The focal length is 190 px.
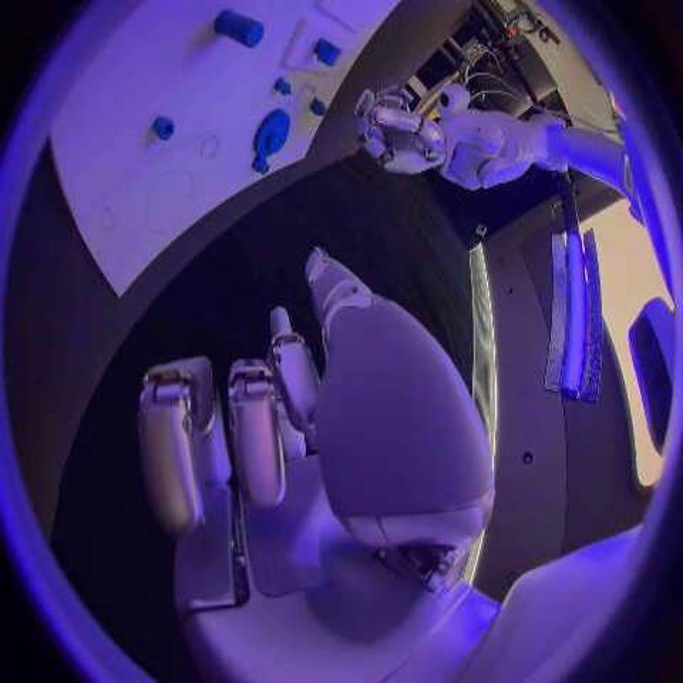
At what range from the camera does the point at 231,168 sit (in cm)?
19.1

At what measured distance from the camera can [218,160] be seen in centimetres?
16.0

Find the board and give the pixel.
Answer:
[130,171]

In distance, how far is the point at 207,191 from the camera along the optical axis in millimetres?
181

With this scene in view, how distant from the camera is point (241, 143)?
17.1 centimetres

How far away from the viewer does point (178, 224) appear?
0.170 m

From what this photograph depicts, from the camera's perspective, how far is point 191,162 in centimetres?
12.9
